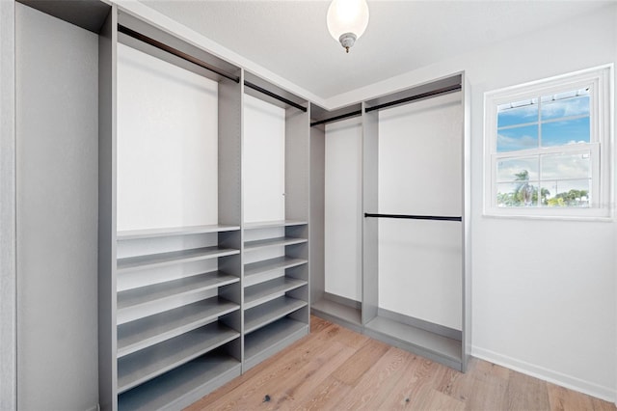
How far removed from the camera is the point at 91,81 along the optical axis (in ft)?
5.38

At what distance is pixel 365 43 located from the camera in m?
2.35

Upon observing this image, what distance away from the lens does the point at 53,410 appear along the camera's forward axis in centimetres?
153

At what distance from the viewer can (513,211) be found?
7.34 ft

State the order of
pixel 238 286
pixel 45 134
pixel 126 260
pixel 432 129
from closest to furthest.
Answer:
pixel 45 134 < pixel 126 260 < pixel 238 286 < pixel 432 129

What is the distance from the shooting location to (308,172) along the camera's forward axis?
2.75 metres

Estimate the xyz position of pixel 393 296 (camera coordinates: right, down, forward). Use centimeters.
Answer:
(92, 98, 292)

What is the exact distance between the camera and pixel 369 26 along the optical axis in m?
2.12

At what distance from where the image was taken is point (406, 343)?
2.45 metres

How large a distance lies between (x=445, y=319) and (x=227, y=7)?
10.5ft

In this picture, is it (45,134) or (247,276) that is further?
(247,276)

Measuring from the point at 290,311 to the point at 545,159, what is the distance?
249cm

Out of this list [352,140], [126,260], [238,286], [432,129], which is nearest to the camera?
[126,260]

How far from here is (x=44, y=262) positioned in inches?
58.9

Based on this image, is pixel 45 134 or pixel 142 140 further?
pixel 142 140

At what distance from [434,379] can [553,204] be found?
162cm

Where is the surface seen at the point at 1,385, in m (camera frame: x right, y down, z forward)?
(-1.48, 0.87, 1.31)

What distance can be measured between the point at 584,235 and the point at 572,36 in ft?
4.74

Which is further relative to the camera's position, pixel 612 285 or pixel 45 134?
pixel 612 285

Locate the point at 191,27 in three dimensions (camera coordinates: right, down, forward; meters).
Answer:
(-0.94, -1.43, 2.19)

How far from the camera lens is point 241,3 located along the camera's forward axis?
1908mm

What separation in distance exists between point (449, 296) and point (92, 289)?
2.82 meters

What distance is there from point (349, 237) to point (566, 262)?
1906 millimetres
